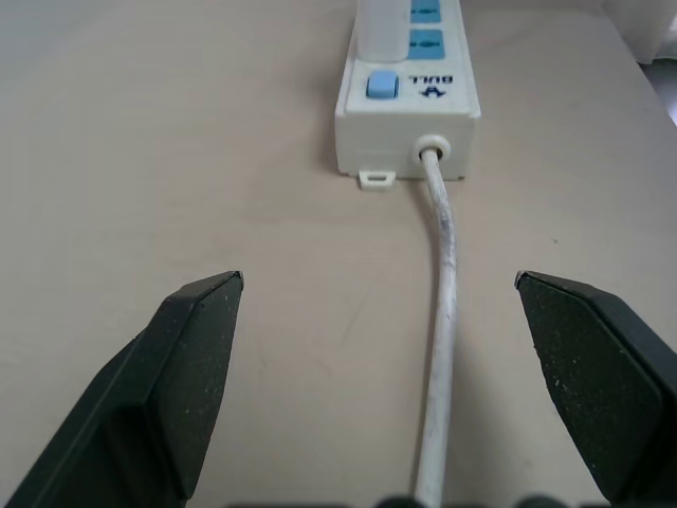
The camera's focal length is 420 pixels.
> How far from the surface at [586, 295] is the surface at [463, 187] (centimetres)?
approximately 10.7 centimeters
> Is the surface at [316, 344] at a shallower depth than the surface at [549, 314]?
no
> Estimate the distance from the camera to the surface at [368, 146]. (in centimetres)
approximately 17.1 centimeters
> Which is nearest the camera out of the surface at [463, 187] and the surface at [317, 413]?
the surface at [317, 413]
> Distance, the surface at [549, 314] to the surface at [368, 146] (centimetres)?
approximately 10.7 centimeters
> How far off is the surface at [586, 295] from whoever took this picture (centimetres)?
approximately 7.7 centimeters
